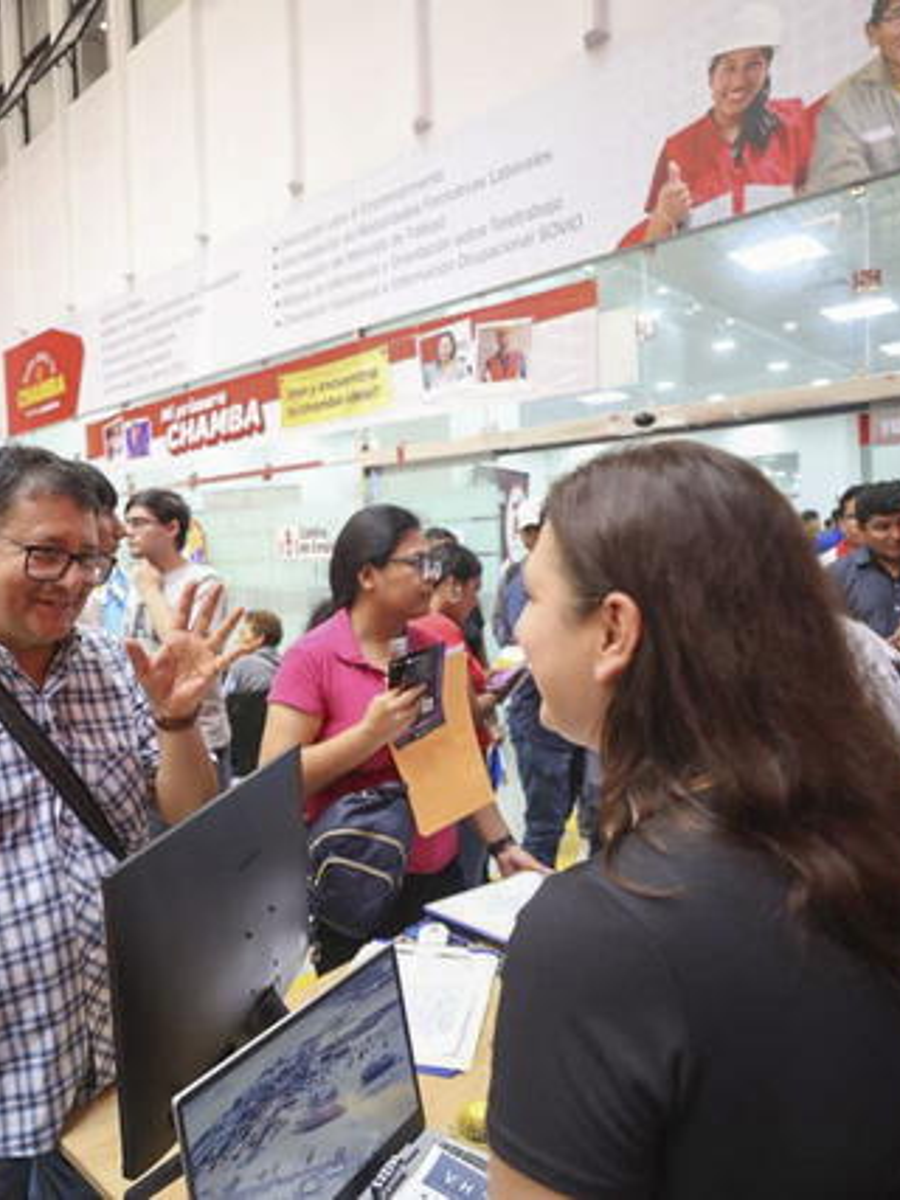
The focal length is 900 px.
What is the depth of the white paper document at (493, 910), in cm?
189.1
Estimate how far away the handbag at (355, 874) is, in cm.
192.3
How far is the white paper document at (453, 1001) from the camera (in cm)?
158.2
